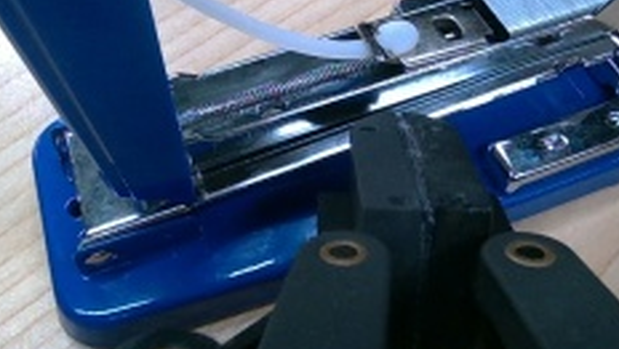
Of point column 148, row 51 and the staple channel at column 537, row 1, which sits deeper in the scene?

The staple channel at column 537, row 1

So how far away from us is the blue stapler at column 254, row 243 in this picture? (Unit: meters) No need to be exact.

0.11 m

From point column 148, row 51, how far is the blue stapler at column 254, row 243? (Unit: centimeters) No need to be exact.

5 cm

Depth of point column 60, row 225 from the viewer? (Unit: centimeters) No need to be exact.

11 cm

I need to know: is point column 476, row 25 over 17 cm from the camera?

No

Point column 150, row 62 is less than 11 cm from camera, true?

Yes

